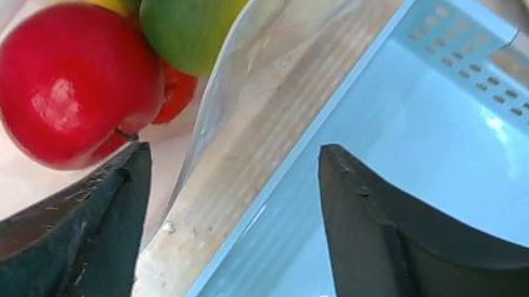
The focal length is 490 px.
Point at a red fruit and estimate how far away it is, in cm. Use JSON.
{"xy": [77, 72], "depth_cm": 20.5}
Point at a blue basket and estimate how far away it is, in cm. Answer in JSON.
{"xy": [428, 109], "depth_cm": 36.2}
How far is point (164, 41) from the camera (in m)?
0.219
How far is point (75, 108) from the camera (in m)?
0.204
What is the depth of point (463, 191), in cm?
35.1
